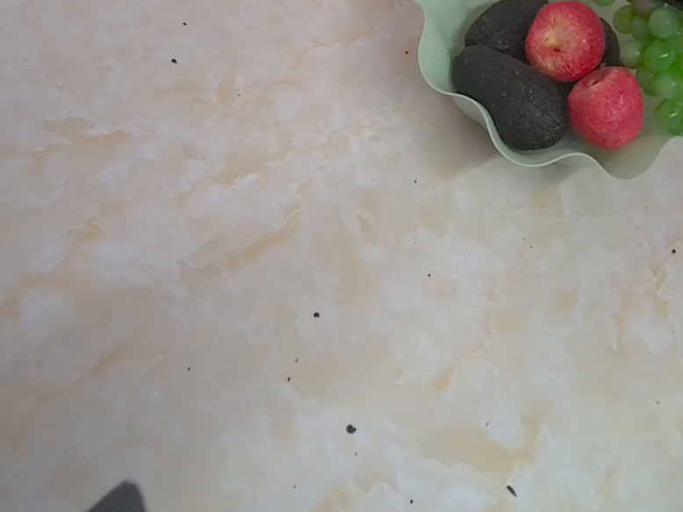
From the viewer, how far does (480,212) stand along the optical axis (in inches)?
15.93

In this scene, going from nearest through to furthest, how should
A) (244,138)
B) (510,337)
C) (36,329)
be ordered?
(36,329) < (510,337) < (244,138)

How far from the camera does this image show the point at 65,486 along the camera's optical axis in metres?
0.32

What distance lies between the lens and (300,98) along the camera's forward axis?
0.43 m

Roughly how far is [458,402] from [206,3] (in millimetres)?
326

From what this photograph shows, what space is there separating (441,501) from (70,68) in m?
0.34

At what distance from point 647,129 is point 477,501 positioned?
10.02 inches

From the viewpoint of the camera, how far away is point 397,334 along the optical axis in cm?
36.4

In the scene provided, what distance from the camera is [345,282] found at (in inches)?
14.72

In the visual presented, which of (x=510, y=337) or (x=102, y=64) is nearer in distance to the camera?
(x=510, y=337)

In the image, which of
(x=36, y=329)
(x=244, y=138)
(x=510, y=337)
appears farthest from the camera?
(x=244, y=138)

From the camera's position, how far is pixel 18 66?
411mm

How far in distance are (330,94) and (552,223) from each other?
0.18m

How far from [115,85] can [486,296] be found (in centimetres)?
27.9

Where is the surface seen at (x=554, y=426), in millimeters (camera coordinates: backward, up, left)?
(-351, -94, -129)

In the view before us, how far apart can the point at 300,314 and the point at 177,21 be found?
0.23 m

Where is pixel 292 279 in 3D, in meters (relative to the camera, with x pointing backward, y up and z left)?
(-0.371, -0.012, 0.027)

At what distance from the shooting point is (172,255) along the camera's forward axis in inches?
14.60

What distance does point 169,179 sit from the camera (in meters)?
0.39

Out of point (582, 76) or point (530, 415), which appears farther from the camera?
point (582, 76)

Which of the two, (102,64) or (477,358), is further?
(102,64)

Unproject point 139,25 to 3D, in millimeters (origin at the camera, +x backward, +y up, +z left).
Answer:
(-435, 156, 141)

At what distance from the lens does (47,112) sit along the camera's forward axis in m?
0.40
